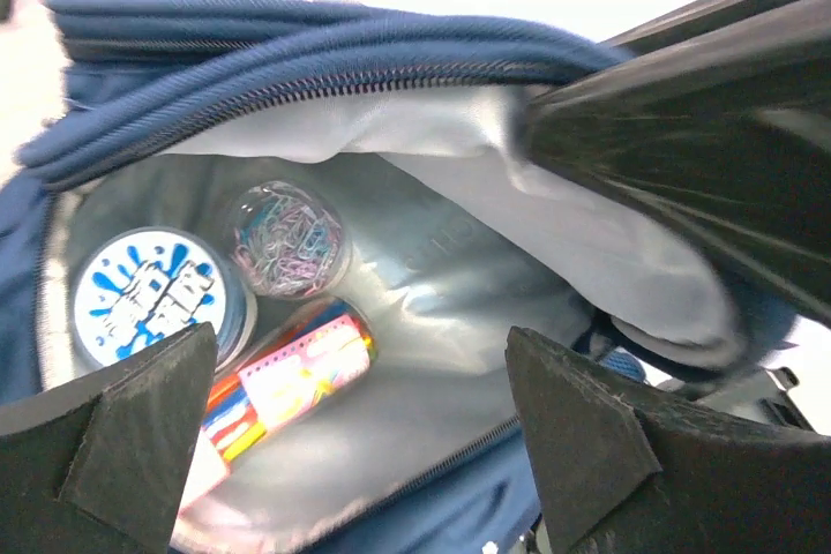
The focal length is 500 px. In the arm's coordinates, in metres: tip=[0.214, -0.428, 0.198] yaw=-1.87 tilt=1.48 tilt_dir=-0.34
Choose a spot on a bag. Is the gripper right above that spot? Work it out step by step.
Bag: pixel (357, 100)
Spot straight below the gripper: (358, 339)
Offset right in the image: about -0.027 m
Offset up in the image: about 0.017 m
Image right, in the arm's axes = (cos(yaw), sin(yaw)) = (cos(-1.87), sin(-1.87)) = (-0.295, -0.956)
Image up, in the arm's axes = (-sin(yaw), cos(yaw)) = (0.956, -0.295)
Move = offset right * image right + offset up * image up = -0.027 * (-0.295, -0.956) + 0.017 * (0.956, -0.295) = (0.024, 0.021) m
Target = tip + move = (0.214, -0.428) + (0.024, 0.021) = (0.238, -0.407) m
Length of the move = sqrt(0.024^2 + 0.021^2) = 0.032 m
Lined up (within 0.02 m)? 0.032 >= 0.02, so no
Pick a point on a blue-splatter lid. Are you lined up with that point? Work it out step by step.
Blue-splatter lid: pixel (156, 283)
Spot straight below the gripper: (358, 339)
Offset right in the image: about -0.064 m
Offset up in the image: about 0.045 m
Image right, in the arm's axes = (cos(yaw), sin(yaw)) = (cos(-1.87), sin(-1.87)) = (-0.295, -0.956)
Image up, in the arm's axes = (-sin(yaw), cos(yaw)) = (0.956, -0.295)
Move = offset right * image right + offset up * image up = -0.064 * (-0.295, -0.956) + 0.045 * (0.956, -0.295) = (0.062, 0.048) m
Target = tip + move = (0.214, -0.428) + (0.062, 0.048) = (0.276, -0.380) m
Length of the move = sqrt(0.062^2 + 0.048^2) = 0.078 m
Lined up (within 0.02 m)? 0.078 >= 0.02, so no
